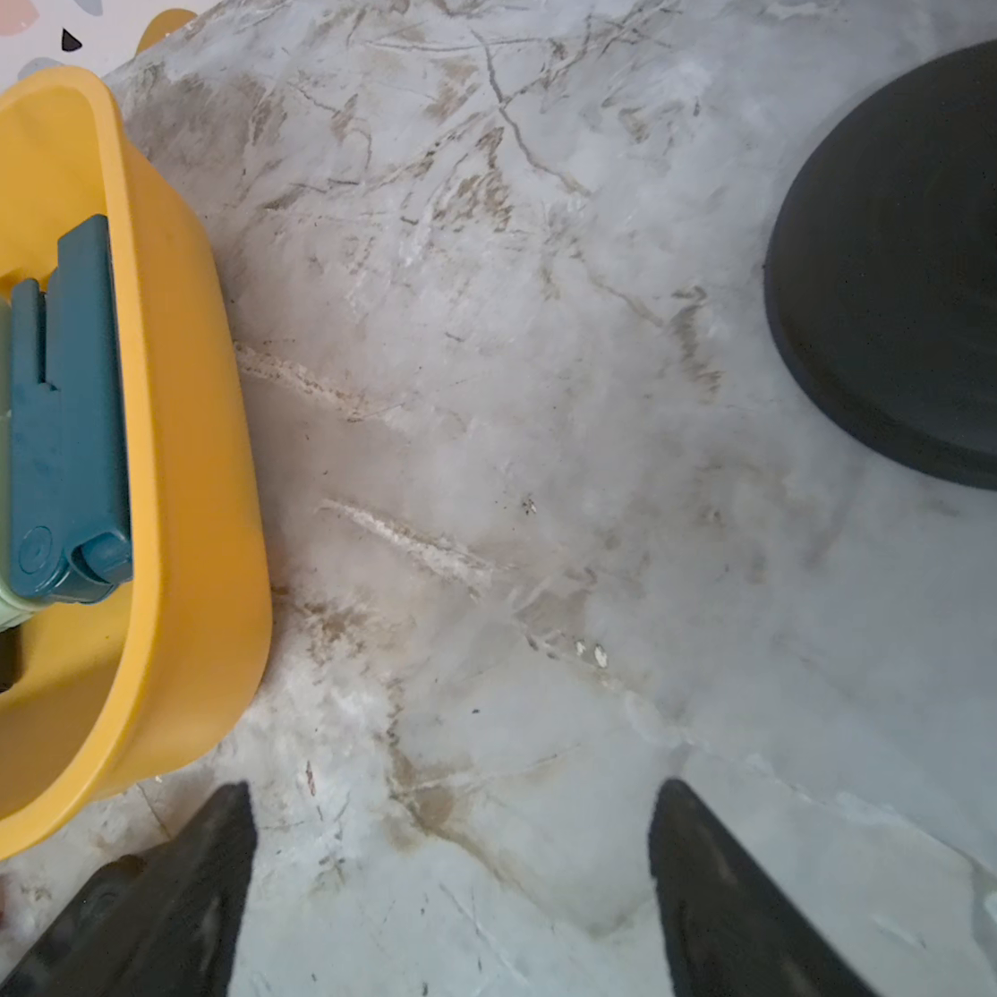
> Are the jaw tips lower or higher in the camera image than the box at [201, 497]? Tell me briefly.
In the camera image, the jaw tips appear lower than the box at [201, 497].
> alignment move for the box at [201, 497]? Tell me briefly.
73 millimetres to the left and 6 millimetres up.
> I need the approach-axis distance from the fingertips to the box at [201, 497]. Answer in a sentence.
I'd say 87 millimetres.
